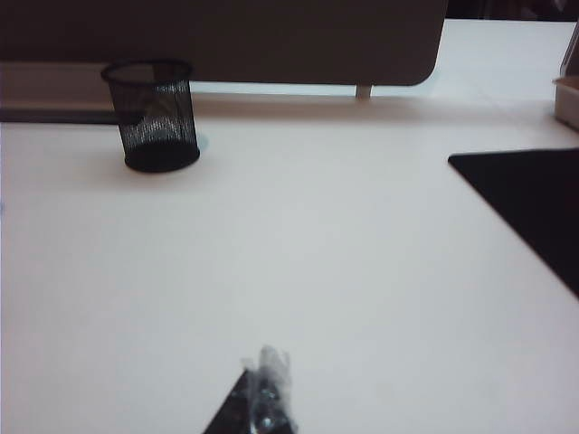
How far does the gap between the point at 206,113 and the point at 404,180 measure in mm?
312

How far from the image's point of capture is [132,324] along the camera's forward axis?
0.279 meters

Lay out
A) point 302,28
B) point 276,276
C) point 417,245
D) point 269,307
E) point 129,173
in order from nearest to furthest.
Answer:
point 269,307 < point 276,276 < point 417,245 < point 129,173 < point 302,28

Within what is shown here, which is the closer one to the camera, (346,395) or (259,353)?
(346,395)

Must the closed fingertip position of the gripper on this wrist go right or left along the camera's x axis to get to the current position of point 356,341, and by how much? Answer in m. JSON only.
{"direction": "right", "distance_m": 0.050}

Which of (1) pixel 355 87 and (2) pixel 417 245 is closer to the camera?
(2) pixel 417 245

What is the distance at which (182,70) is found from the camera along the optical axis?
1.490ft

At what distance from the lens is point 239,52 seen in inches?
24.35

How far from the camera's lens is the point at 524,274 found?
0.327 meters

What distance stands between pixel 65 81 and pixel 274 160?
36.4cm

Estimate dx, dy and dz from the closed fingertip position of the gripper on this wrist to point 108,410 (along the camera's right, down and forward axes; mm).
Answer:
(-95, 71, 134)

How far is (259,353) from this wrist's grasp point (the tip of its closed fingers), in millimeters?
175

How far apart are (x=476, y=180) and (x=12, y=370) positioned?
0.437m

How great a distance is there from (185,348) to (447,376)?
0.535 feet

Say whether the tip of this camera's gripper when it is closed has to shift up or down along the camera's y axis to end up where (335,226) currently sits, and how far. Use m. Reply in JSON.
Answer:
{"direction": "up", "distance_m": 0.027}

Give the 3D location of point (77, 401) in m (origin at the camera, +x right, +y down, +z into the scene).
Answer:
(-0.123, 0.105, 0.233)

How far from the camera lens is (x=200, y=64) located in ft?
2.067

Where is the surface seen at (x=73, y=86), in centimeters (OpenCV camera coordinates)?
(-32.7, -19.2, 61.3)

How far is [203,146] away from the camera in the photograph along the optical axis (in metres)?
0.508

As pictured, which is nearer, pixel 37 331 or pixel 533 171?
pixel 37 331

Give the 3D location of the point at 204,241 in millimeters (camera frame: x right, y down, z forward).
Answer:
(-77, 22, 353)

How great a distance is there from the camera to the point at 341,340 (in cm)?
27.1

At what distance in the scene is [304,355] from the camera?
0.856 feet

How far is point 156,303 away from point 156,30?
46.4 cm

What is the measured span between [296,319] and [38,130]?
45.6 centimetres

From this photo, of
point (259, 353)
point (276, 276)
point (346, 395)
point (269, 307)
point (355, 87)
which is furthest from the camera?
point (355, 87)

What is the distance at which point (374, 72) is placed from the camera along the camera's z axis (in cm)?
63.2
